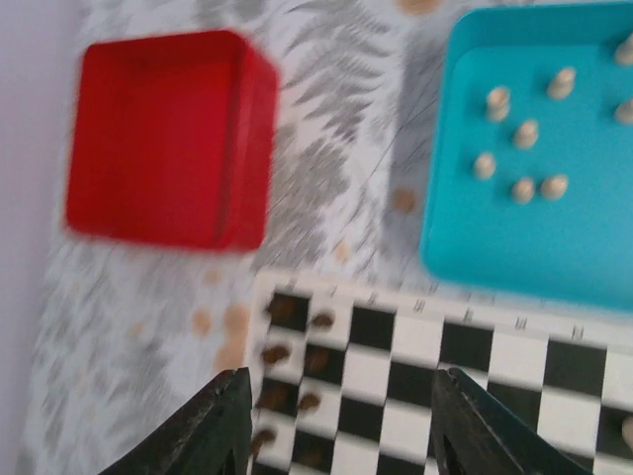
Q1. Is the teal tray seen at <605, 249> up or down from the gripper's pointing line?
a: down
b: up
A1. a

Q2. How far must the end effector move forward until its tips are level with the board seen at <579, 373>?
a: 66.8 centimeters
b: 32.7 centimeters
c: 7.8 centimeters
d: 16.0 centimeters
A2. d

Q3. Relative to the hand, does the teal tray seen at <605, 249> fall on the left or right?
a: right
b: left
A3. a

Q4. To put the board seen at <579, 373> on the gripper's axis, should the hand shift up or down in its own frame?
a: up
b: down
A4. b

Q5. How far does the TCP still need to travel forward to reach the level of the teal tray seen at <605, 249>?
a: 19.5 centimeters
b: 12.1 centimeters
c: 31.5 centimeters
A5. a

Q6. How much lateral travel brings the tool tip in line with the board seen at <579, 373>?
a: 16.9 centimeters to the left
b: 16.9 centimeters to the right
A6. b

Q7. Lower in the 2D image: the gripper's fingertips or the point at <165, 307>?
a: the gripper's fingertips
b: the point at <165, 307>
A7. a

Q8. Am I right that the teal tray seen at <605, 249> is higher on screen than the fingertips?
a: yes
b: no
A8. a

